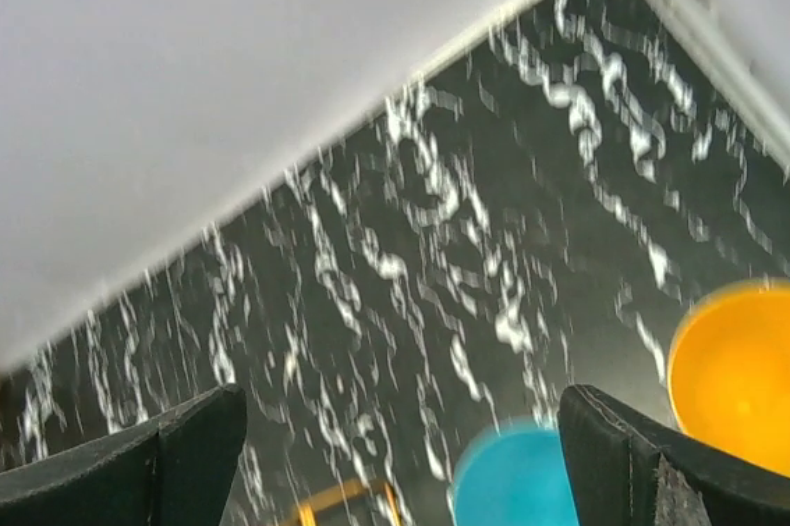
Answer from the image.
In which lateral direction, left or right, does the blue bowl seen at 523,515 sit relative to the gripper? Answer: right
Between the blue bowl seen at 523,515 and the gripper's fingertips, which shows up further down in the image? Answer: the blue bowl seen at 523,515
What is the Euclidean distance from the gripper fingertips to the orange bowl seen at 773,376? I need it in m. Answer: roughly 0.256 m
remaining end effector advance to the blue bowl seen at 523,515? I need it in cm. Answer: roughly 3.6 cm
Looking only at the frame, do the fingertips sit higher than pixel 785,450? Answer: yes
